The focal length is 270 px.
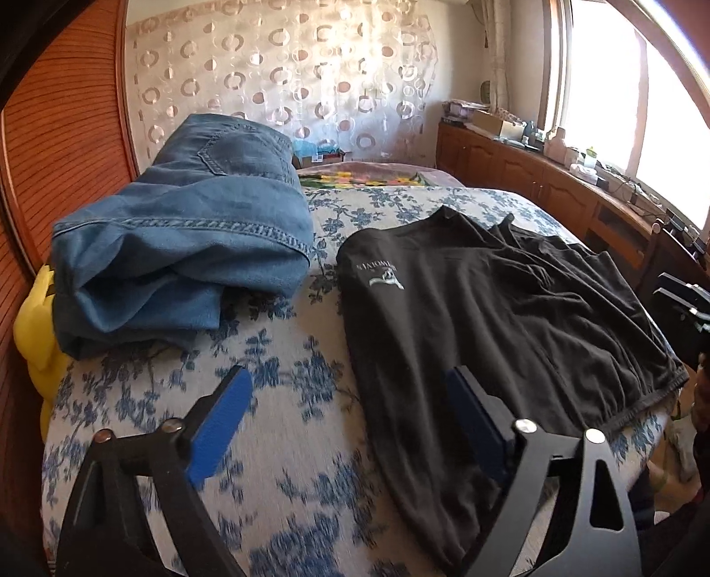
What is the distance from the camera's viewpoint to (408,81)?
5.068 ft

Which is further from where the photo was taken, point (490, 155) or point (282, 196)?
point (490, 155)

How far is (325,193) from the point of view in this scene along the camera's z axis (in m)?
0.366

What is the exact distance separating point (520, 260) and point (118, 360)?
38.1 cm

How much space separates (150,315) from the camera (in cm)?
13.4

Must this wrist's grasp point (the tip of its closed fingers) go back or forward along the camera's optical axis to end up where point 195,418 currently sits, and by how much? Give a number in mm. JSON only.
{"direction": "back", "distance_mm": 58}

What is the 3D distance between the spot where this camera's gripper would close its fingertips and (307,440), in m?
0.048

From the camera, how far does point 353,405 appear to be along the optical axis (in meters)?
0.149

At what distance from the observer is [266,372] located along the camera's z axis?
0.534ft

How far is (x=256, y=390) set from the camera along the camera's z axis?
0.152 m

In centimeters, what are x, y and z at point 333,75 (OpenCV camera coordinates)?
(-11.0, -157.4, 145.9)

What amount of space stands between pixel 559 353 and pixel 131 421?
313 mm

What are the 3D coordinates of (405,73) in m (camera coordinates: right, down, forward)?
(0.421, -1.672, 1.502)

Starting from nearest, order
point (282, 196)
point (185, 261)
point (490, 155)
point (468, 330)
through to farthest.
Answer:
point (185, 261) < point (468, 330) < point (282, 196) < point (490, 155)

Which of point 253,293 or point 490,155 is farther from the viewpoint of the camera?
point 490,155

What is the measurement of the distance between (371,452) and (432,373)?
60mm

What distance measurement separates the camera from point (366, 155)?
6.273 ft

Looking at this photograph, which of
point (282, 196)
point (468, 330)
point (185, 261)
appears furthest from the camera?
point (282, 196)

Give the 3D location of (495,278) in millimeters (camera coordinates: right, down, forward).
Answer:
(135, -18, 227)

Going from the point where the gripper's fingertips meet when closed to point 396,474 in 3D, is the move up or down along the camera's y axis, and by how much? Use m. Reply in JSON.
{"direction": "down", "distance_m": 0.052}

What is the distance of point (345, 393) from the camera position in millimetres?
155

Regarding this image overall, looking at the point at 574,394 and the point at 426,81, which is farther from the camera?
the point at 426,81

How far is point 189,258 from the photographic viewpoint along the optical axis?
0.140 metres

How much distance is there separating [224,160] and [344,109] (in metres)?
1.910

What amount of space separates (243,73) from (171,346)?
6.578ft

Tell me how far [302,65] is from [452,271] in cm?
198.5

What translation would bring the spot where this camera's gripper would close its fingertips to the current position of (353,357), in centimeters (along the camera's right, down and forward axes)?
(0.3, 0.2, 3.6)
